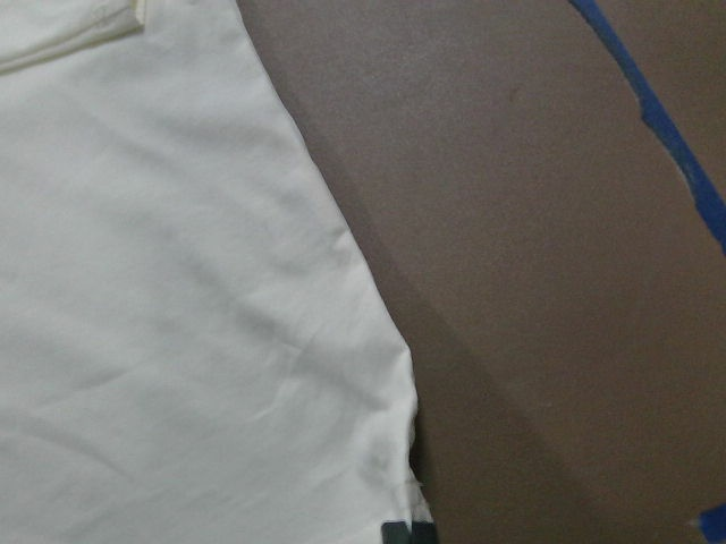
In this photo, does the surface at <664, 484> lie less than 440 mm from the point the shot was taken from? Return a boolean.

True

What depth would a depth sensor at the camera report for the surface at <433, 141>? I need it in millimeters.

222

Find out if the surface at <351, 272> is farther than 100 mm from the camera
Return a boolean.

True

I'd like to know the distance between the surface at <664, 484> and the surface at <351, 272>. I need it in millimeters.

135

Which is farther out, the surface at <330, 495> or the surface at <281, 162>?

surface at <281, 162>

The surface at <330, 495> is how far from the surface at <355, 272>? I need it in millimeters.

84

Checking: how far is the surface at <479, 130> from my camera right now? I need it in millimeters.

220

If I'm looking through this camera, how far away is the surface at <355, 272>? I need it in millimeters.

210

